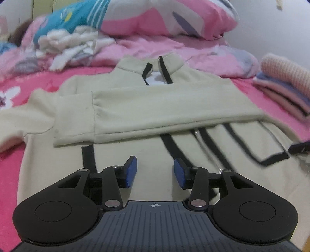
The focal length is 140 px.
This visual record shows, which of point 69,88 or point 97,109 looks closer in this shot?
point 97,109

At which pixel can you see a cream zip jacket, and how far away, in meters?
(155,108), 0.244 meters

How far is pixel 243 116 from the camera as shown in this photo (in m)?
0.240

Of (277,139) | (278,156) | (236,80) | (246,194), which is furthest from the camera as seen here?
(236,80)

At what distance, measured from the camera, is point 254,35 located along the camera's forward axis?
1.154 metres

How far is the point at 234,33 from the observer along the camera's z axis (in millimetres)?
1429

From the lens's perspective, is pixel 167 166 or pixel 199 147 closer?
pixel 167 166

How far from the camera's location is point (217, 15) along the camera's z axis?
446 mm

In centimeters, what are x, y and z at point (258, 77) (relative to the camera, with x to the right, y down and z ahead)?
(42.9, -20.5, 47.3)

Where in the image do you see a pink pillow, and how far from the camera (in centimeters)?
[174,17], 46.8 centimeters

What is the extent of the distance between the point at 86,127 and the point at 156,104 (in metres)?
0.127

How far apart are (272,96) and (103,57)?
642 millimetres

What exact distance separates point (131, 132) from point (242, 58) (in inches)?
26.57

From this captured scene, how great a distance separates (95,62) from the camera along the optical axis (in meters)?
0.411

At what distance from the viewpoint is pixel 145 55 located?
430 mm

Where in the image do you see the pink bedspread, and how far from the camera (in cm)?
(48, 81), 33.1 cm

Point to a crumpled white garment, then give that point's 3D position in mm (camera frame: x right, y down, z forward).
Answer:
[73, 44], at (-302, -300, 409)

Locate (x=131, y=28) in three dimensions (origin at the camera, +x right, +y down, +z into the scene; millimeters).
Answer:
(-105, -423, 521)

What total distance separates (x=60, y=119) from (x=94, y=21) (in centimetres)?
53.0

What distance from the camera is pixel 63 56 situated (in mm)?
390

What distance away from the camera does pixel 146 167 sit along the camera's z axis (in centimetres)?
15.2
